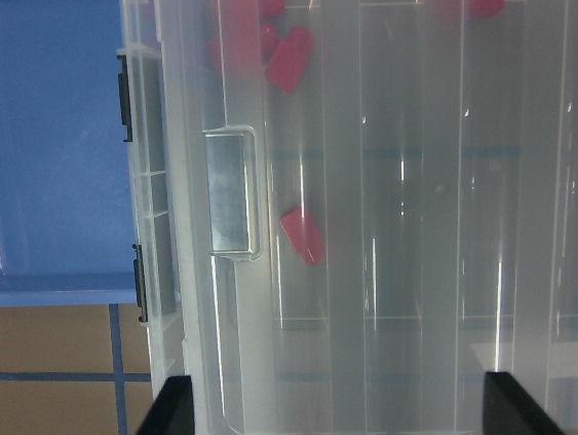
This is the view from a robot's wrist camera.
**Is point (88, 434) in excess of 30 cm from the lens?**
yes

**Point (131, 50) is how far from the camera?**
28.1 cm

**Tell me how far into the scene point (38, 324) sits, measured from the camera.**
51.5 cm

